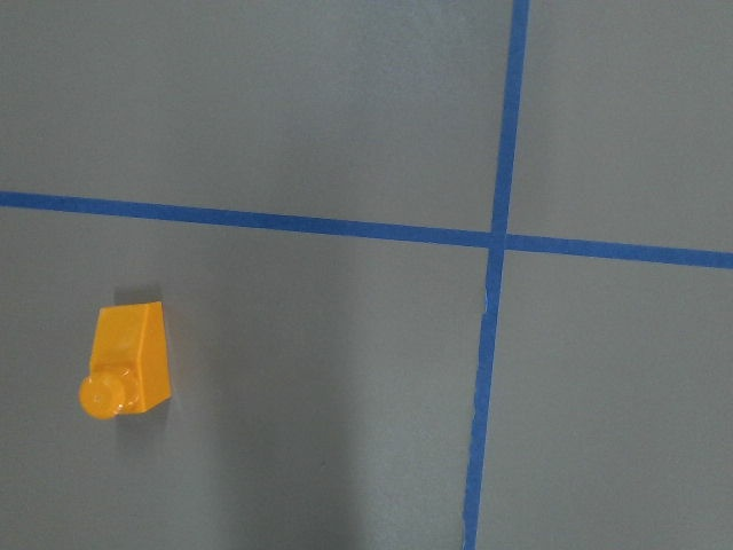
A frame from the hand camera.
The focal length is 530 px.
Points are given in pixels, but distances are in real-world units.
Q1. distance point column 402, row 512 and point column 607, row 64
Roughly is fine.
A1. Roughly 312 mm in a straight line.

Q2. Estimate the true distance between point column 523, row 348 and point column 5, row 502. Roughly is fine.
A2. approx 360 mm

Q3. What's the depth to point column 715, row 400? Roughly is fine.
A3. 332 mm or so.

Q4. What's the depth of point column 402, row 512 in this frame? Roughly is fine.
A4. Roughly 343 mm from the viewpoint.

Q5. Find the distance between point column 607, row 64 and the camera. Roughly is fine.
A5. Around 328 mm.

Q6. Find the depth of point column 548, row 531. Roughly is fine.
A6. 339 mm, roughly.

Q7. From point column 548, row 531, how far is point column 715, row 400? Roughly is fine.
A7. Estimated: 134 mm.

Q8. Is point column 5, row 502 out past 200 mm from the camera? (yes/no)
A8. yes

